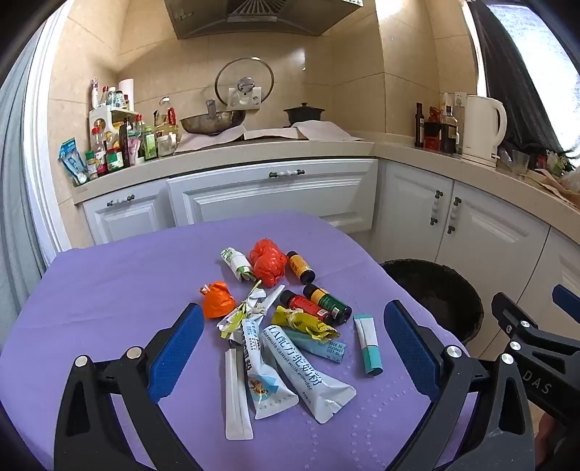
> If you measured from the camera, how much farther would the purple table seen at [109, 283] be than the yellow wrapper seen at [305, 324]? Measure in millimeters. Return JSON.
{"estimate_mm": 89}
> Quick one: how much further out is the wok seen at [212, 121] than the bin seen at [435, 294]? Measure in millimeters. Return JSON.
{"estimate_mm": 291}
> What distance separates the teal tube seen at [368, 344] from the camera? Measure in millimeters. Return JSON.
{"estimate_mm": 199}
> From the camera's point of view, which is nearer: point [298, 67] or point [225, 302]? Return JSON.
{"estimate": "point [225, 302]"}
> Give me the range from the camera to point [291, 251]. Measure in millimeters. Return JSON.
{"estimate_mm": 361}
